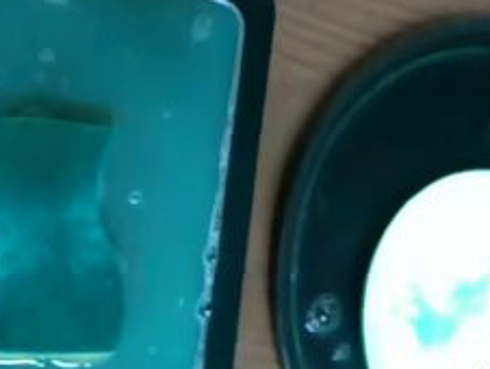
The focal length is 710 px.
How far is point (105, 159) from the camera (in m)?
0.384
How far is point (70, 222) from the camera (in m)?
0.357
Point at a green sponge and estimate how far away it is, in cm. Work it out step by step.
Location: (53, 315)
Endpoints: (46, 117), (49, 358)
Size in the image = √((49 − 46)² + (358 − 117)²) = 241 px
Actual size ≈ 12.0 cm
Depth = focal length × actual size ÷ size in the image = 710 × 12.0 ÷ 241 = 35.4 cm
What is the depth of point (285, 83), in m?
0.441
